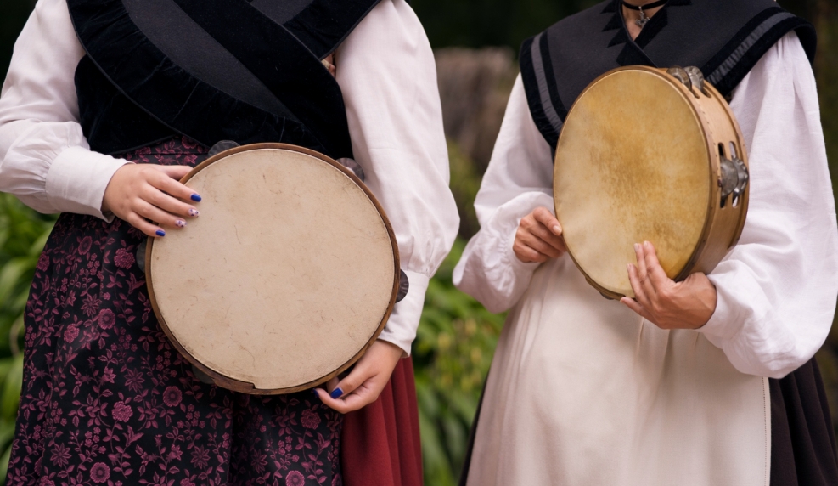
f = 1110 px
### Camera distance of pixel column 677, row 343? Report lengths in metres. A rough figure will do. Answer in JSON.
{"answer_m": 1.7}

### Find the distance between pixel column 728, row 147 and the camera. Report lengths in metres. A rough figure will do. Answer in JSON.
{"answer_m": 1.5}

### Check whether the distance from the camera to the wooden drum rim @ column 247, row 385 is below 4 meters. Answer in JSON.
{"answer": true}

